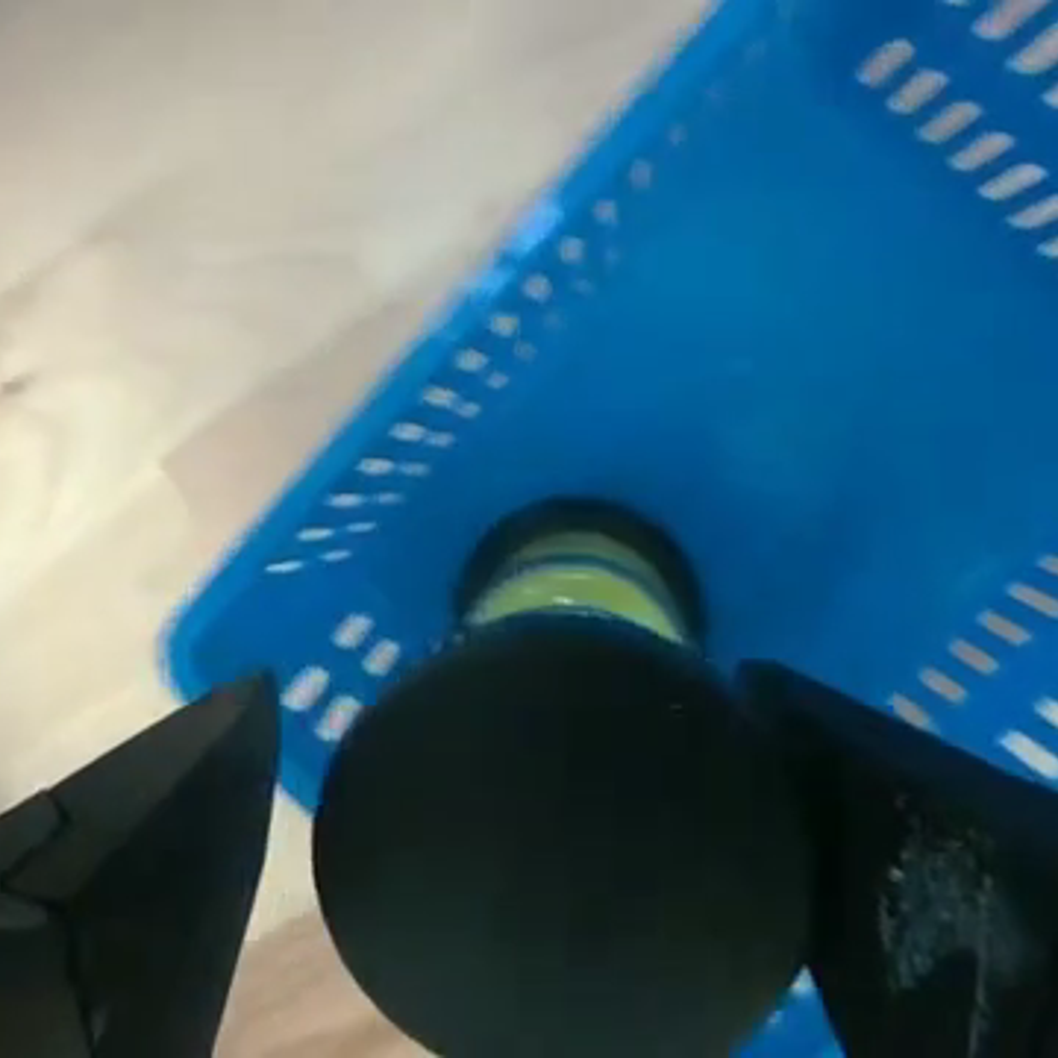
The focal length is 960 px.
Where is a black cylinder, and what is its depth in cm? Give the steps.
Position in the image: (556, 818)
Opposite edges: (315, 833), (803, 833)
Span in pixels = 803 − 315 = 488 px
Real span ≈ 4.1 cm
Distance from the camera = focal length × real span ÷ span in pixels = 960 × 4.1 ÷ 488 = 8.1 cm
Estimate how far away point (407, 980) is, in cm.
8.1
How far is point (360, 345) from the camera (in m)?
0.182
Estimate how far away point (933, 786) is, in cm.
7.4
